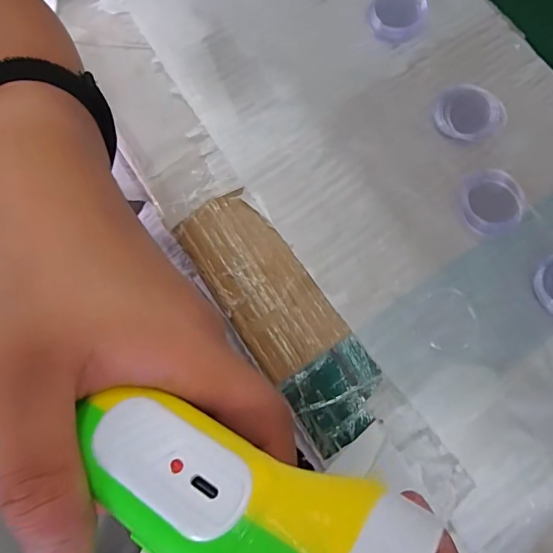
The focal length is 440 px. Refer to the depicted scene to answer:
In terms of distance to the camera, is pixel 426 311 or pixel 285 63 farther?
pixel 285 63

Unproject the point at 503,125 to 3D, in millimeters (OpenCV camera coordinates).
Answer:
(176, -117, 323)

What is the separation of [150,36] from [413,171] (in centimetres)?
25.6

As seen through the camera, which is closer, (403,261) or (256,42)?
(403,261)

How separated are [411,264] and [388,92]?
0.148 meters

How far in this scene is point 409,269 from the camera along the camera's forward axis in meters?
0.327

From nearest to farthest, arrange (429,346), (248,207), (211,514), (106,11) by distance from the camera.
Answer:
(211,514) < (429,346) < (248,207) < (106,11)

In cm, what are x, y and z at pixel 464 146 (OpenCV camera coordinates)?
(14.8, -10.3, 33.2)

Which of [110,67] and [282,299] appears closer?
[282,299]

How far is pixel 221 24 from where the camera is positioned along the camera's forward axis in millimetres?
378

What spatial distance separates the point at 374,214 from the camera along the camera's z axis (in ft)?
1.110

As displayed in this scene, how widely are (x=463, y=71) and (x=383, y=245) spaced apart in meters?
0.165

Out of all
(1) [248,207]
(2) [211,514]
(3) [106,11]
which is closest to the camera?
(2) [211,514]

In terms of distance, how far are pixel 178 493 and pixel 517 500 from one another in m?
0.273

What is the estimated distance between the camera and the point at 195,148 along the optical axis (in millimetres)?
363

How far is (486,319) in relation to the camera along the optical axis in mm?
314

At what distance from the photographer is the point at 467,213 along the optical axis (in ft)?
1.059

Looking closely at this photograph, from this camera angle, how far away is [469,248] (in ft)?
1.056

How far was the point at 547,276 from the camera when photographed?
0.309m

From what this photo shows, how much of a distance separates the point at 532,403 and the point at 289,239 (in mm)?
205

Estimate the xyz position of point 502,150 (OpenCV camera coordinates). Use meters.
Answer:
(0.180, -0.101, 0.333)

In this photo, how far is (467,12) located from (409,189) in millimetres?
172

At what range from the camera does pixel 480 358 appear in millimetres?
309
